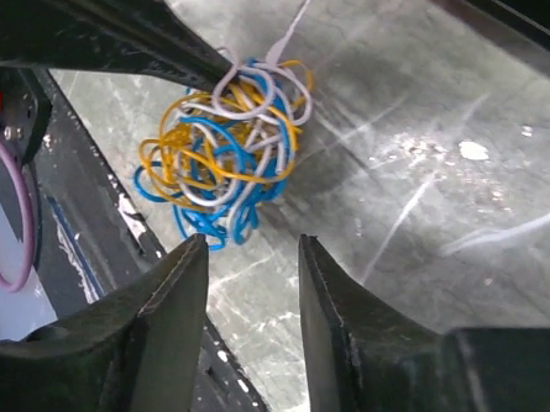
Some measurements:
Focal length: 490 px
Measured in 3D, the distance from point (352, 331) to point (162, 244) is 186 millimetres.
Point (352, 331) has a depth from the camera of 78 millimetres.
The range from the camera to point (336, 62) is 172 millimetres.
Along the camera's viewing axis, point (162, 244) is 250 millimetres out.
